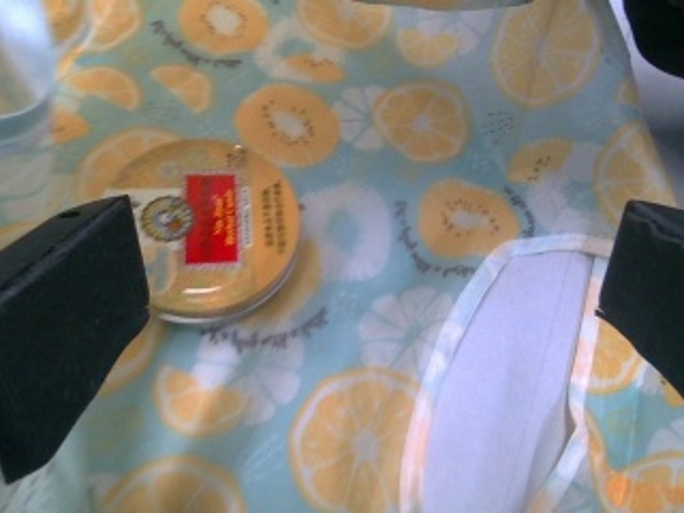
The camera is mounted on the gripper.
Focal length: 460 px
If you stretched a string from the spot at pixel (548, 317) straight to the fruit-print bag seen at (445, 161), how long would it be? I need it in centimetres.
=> 8.5
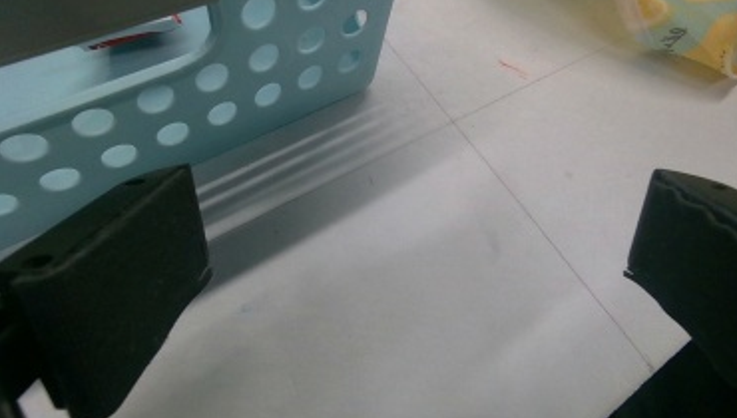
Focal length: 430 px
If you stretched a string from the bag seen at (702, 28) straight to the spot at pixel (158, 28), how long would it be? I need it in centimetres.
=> 21.8
